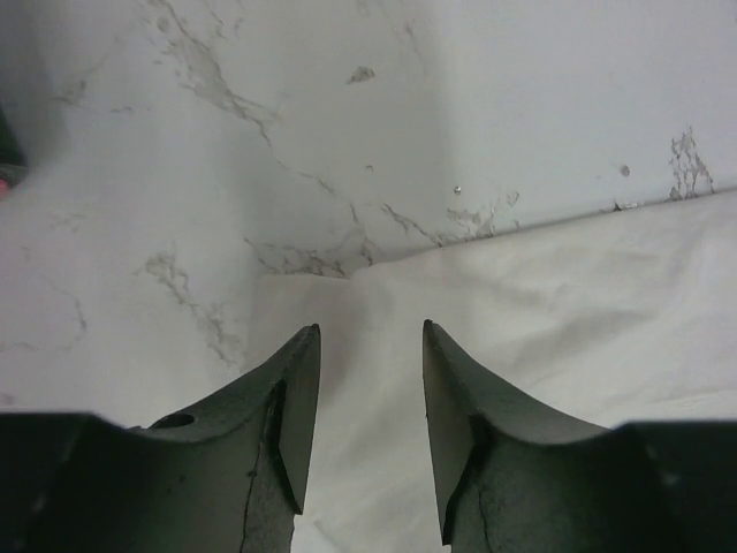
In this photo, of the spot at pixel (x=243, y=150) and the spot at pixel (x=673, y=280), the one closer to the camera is the spot at pixel (x=243, y=150).
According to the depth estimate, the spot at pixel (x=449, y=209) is 19.5cm from the camera.
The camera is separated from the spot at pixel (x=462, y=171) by 19.4cm.
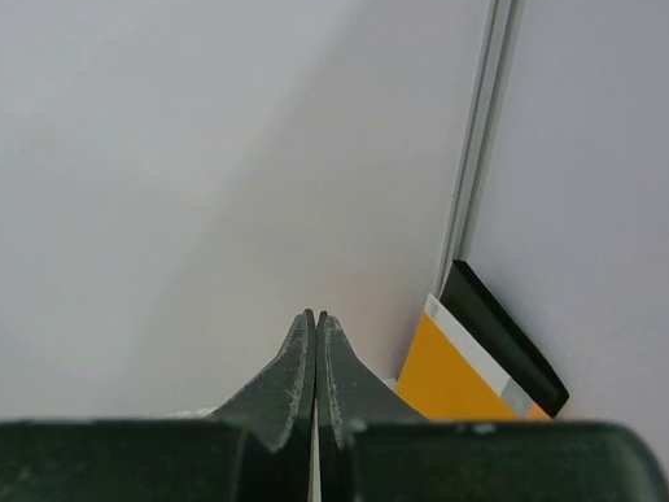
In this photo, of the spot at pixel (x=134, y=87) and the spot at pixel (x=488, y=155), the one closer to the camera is the spot at pixel (x=134, y=87).
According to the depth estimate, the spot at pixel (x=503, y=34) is 62.0cm from the camera.
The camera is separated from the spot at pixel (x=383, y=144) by 68.2cm.
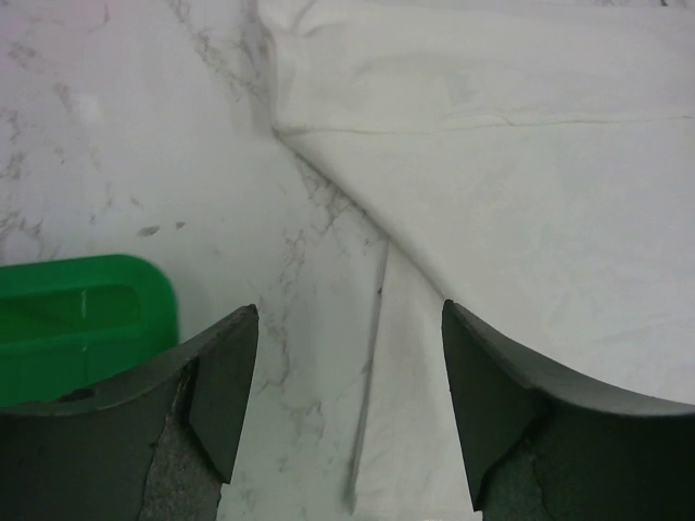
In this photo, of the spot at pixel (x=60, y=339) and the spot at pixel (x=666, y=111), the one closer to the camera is the spot at pixel (x=60, y=339).
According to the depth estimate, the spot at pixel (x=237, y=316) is 13.1cm from the camera.
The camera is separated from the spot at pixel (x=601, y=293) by 26.3cm.
